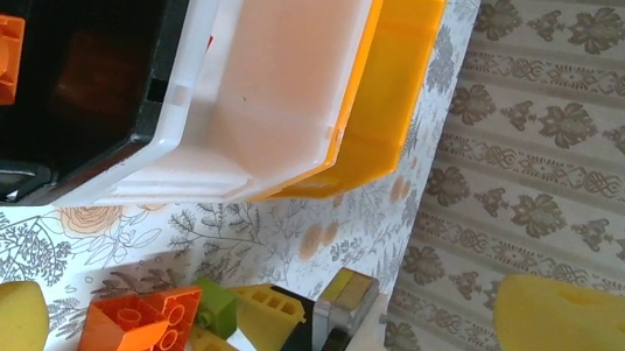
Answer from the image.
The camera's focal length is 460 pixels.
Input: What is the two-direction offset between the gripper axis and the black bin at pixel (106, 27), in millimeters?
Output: 53 left; 38 up
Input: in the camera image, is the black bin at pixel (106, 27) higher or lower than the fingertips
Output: higher
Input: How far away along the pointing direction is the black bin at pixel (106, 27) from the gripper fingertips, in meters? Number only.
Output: 0.078
